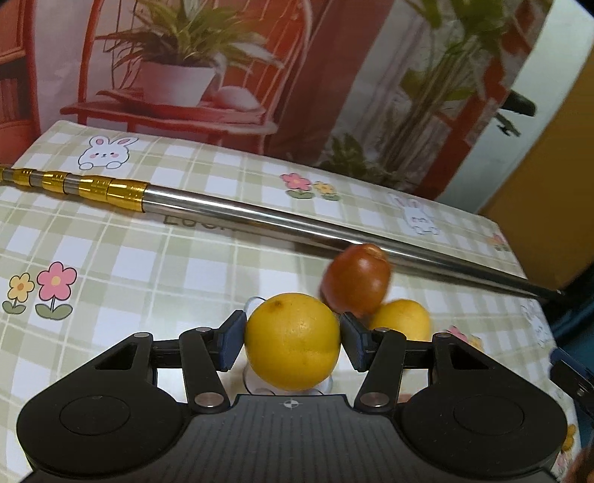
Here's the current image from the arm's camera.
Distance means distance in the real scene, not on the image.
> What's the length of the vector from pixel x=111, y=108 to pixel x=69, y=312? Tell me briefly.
Around 17.2 inches.
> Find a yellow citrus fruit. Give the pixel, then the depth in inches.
x=293, y=340, 4.6 inches
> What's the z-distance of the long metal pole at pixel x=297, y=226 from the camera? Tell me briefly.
10.5 inches, roughly.
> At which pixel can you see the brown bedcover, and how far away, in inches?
I can't find the brown bedcover in this picture.
